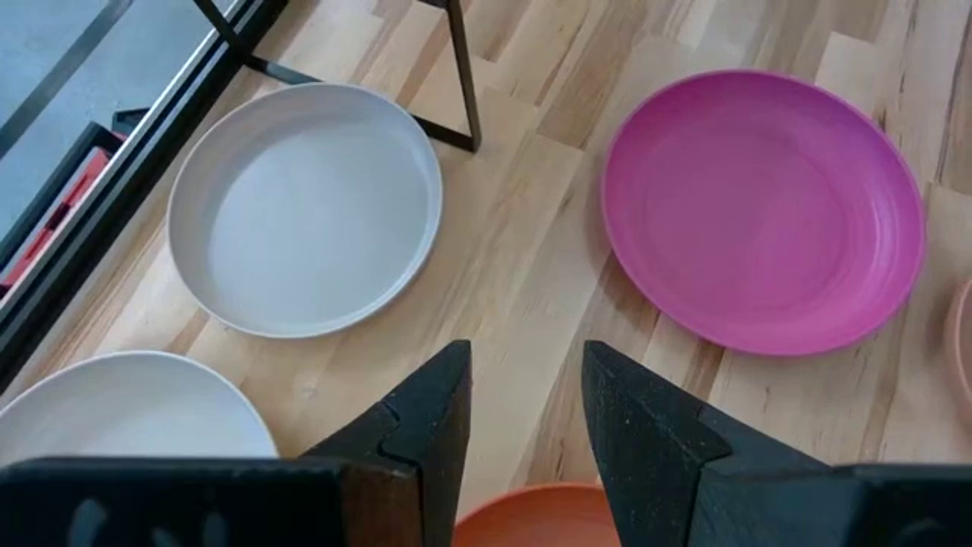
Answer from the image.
To centre the magenta plate near x=761, y=199 in the frame, would a left or right pan of the camera help?
Right
Someone directly in front of the camera, looking back at it, wants to face the magenta plate near x=761, y=199. Should they turn right or left?
Left
If you cut the picture in two and binned the half without the off-white plate near x=306, y=204, which half, left or right, did you bin?
Right
Which half of the photo, left or right, would you crop off to get rid of the off-white plate near x=306, y=204?
Left
